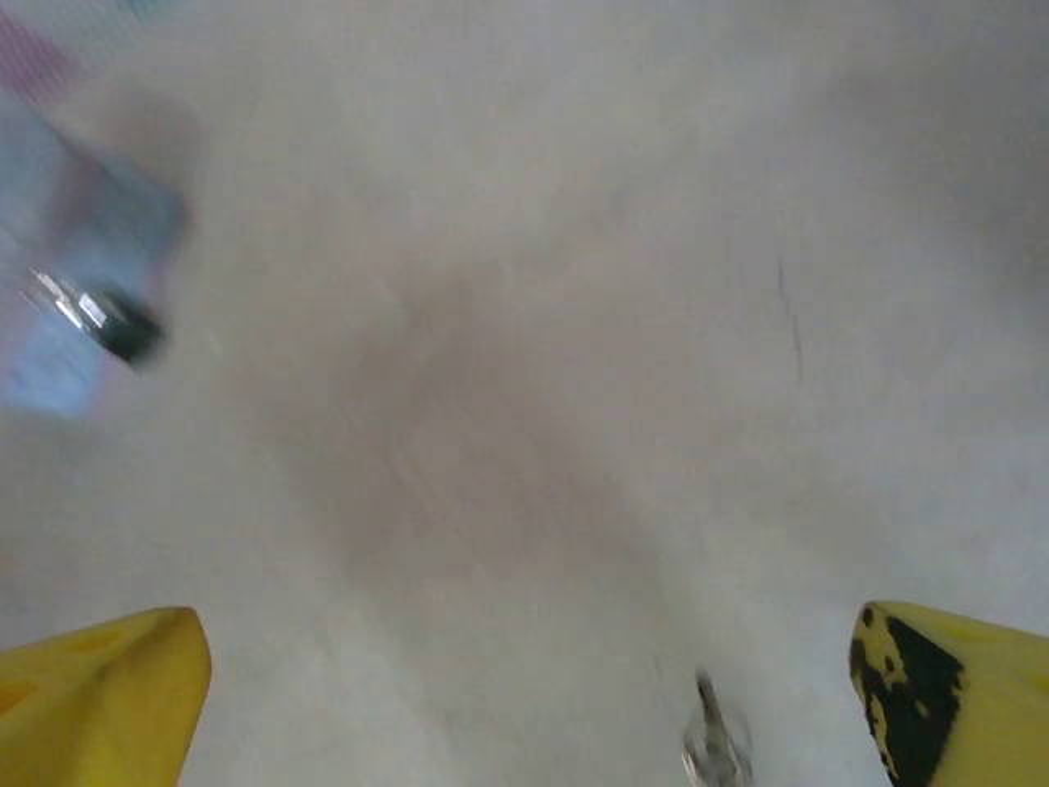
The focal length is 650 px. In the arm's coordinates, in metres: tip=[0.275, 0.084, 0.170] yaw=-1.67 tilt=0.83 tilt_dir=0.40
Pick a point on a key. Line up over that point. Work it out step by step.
Key: pixel (717, 740)
Where the gripper would land: (734, 586)
Offset right in the picture ≈ -0.010 m
Offset up in the picture ≈ -0.052 m
Picture right, in the arm's axes = (cos(yaw), sin(yaw)) = (cos(-1.67), sin(-1.67)) = (-0.099, -0.995)
Picture up, in the arm's axes = (-sin(yaw), cos(yaw)) = (0.995, -0.099)
Move = offset right × picture right + offset up × picture up = -0.010 × (-0.099, -0.995) + (-0.052) × (0.995, -0.099) = (-0.051, 0.015) m
New position = tip + move = (0.275, 0.084) + (-0.051, 0.015) = (0.224, 0.099) m
Length of the move = √((-0.051)² + 0.015²) = 0.053 m
Already lined up (within 0.02 m)? 0.053 ≥ 0.02, so no
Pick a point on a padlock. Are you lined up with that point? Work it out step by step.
Padlock: pixel (115, 322)
Where the gripper would land: (734, 586)
Offset right in the picture ≈ -0.363 m
Offset up in the picture ≈ 0.159 m
Picture right, in the arm's axes = (cos(yaw), sin(yaw)) = (cos(-1.67), sin(-1.67)) = (-0.099, -0.995)
Picture up, in the arm's axes = (-sin(yaw), cos(yaw)) = (0.995, -0.099)
Move = offset right × picture right + offset up × picture up = -0.363 × (-0.099, -0.995) + 0.159 × (0.995, -0.099) = (0.194, 0.345) m
New position = tip + move = (0.275, 0.084) + (0.194, 0.345) = (0.469, 0.429) m
Length of the move = √(0.194² + 0.345²) = 0.396 m
Lined up (within 0.02 m)? 0.396 ≥ 0.02, so no
